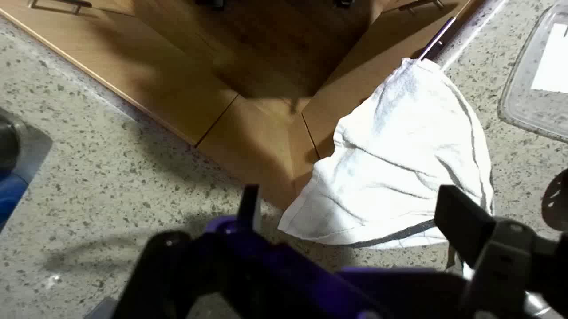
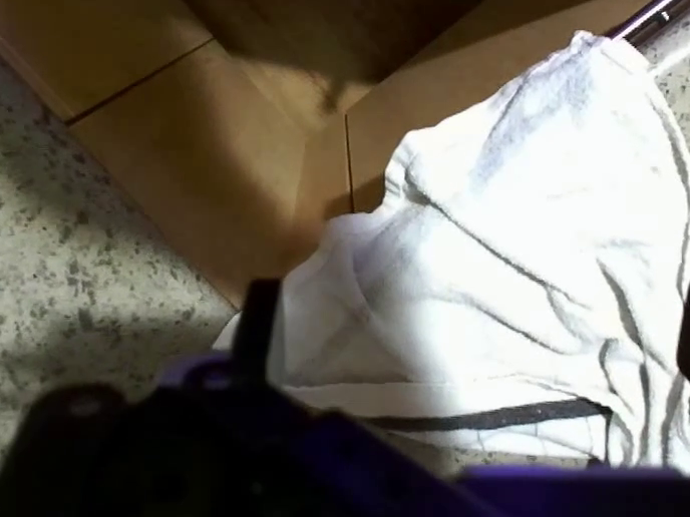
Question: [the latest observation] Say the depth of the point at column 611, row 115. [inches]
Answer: The depth at the point at column 611, row 115 is 16.2 inches.

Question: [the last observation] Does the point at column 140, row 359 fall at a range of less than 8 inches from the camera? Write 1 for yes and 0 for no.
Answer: 0

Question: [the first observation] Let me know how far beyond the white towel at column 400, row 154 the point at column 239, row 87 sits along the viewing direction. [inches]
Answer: Relative to the camera, the point at column 239, row 87 is deeper than the white towel at column 400, row 154 by 33.8 inches.

